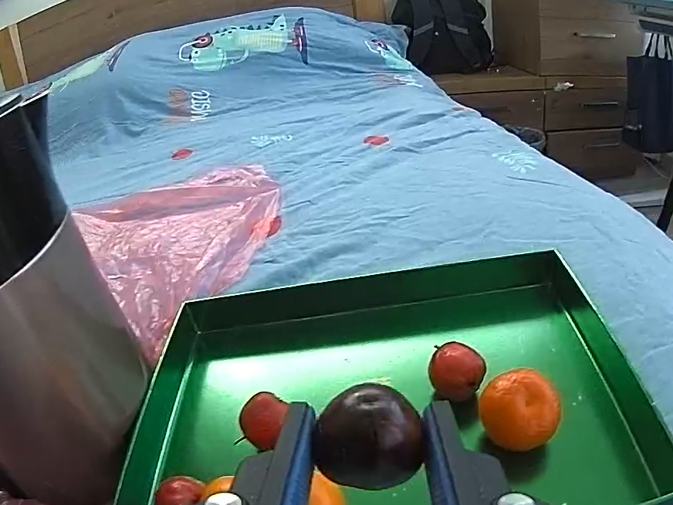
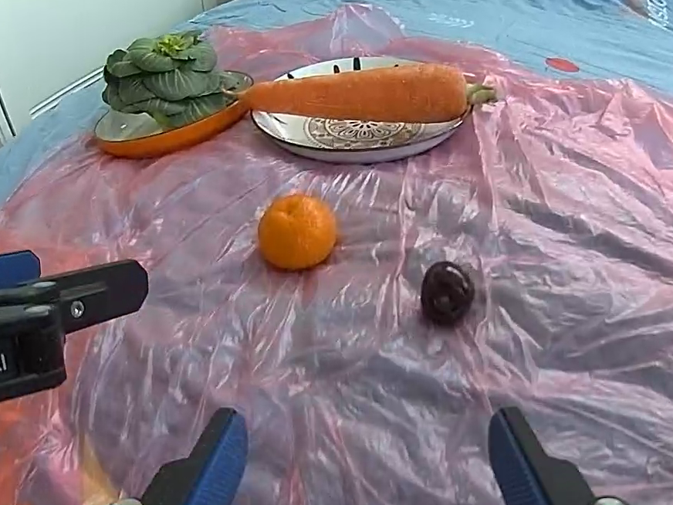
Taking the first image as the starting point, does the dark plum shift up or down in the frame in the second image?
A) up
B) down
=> A
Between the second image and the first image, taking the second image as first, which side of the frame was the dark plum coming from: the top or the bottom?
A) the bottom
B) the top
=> B
